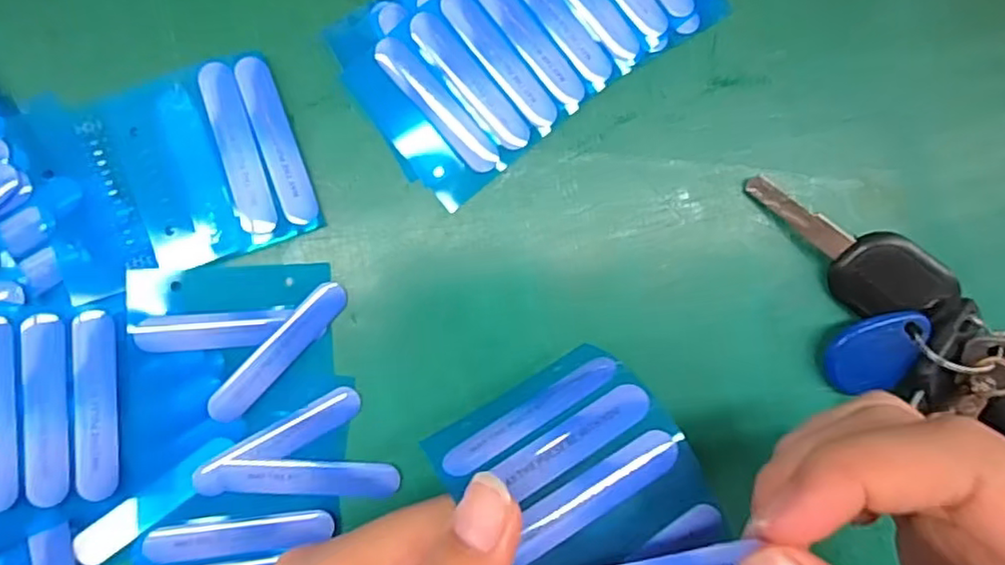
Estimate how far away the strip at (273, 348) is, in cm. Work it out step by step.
Opposite edges: (212, 418), (343, 288)
Actual span ~ 5.5 cm
Span in pixels = sqrt((343 - 212)**2 + (418 - 288)**2) = 185 px
Focal length ~ 630 px
Distance = focal length * actual span / span in pixels = 630 * 5.5 / 185 = 18.7 cm
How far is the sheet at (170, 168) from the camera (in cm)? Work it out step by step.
Opposite edges: (69, 278), (319, 202)
Actual span ~ 7.7 cm
Span in pixels = sqrt((319 - 69)**2 + (278 - 202)**2) = 261 px
Distance = focal length * actual span / span in pixels = 630 * 7.7 / 261 = 18.6 cm
